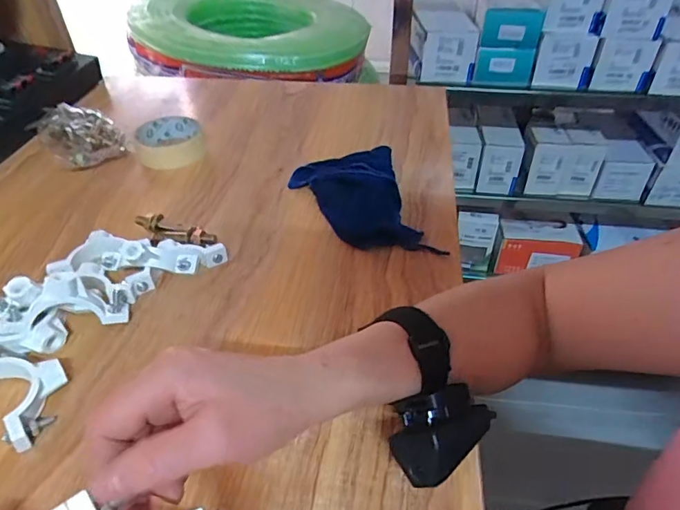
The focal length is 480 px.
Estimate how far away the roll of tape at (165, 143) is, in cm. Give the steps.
Edge pixels: (134, 144), (204, 144)
True size ≈ 9.0 cm
Apparent size = 204 − 134 = 70 px
Depth = focal length × true size ÷ apparent size = 480 × 9.0 ÷ 70 = 61.7 cm
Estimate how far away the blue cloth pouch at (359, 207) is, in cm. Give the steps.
Edge pixels: (289, 180), (449, 254)
True size ≈ 18.6 cm
Apparent size = √((449 − 289)² + (254 − 180)²) = 176 px
Depth = focal length × true size ÷ apparent size = 480 × 18.6 ÷ 176 = 50.7 cm
